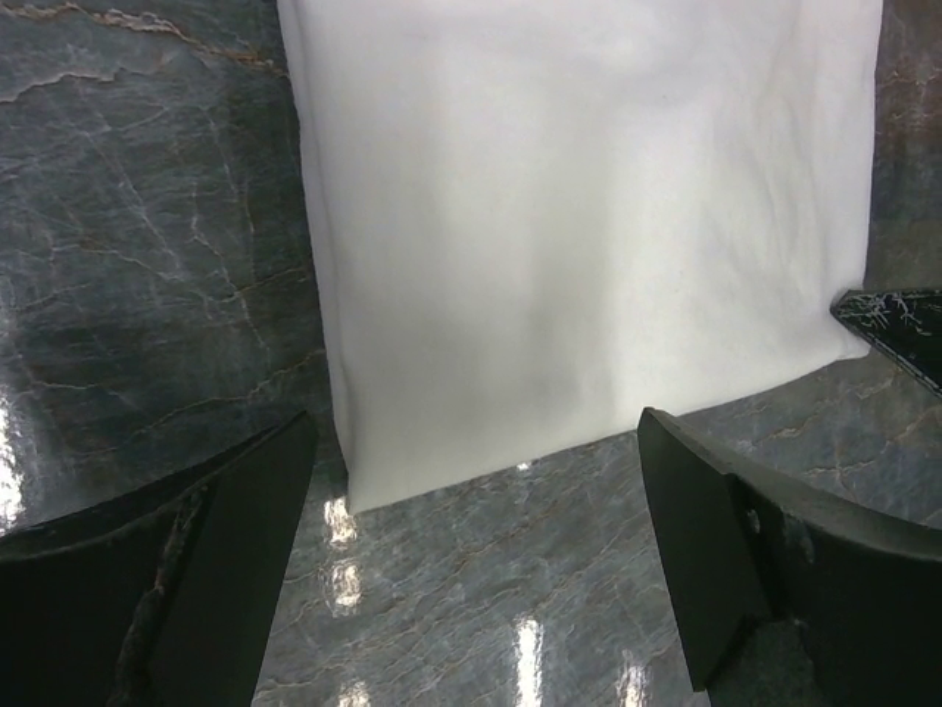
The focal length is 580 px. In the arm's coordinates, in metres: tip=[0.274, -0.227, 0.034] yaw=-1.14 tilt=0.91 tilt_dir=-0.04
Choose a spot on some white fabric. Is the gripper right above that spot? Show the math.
White fabric: pixel (586, 209)
Going straight down, the gripper lands at: (447, 418)
Gap right in the picture ≈ 0.041 m
Gap up in the picture ≈ 0.058 m
Picture right, in the arm's axes = (cos(yaw), sin(yaw)) = (cos(-1.14), sin(-1.14)) = (0.418, -0.909)
Picture up, in the arm's axes = (-sin(yaw), cos(yaw)) = (0.909, 0.418)
Move = gap right × picture right + gap up × picture up = 0.041 × (0.418, -0.909) + 0.058 × (0.909, 0.418) = (0.070, -0.013) m
New position = tip + move = (0.274, -0.227) + (0.070, -0.013) = (0.344, -0.240) m
Length of the move = √(0.070² + (-0.013)²) = 0.071 m
Lined up (within 0.02 m)? 0.071 ≥ 0.02, so no
